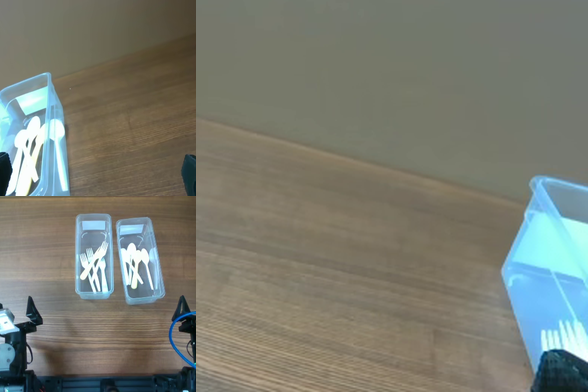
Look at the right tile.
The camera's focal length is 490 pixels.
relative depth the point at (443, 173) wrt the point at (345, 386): 336 millimeters.
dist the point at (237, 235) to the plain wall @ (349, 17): 287 millimeters.
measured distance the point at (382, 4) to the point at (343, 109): 130 millimeters.
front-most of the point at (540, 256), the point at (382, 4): The point at (540, 256).
